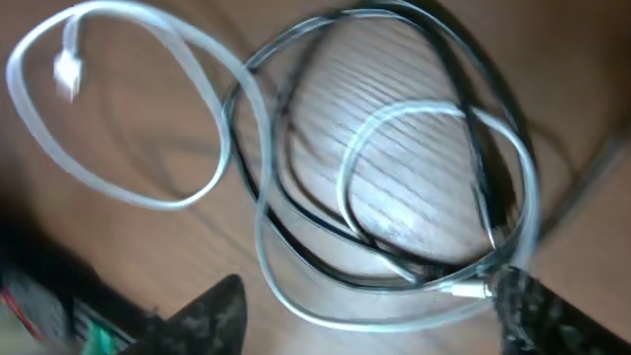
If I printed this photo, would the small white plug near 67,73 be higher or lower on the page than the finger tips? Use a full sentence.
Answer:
The small white plug near 67,73 is higher in the photo.
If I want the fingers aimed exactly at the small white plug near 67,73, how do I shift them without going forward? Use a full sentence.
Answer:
Getting the TCP in line with the small white plug near 67,73 takes 19.0 cm to the left and 3.3 cm up.
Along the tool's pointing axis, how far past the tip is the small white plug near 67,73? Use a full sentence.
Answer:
The along-axis distance from the fingertips to the small white plug near 67,73 works out to 16.8 cm.
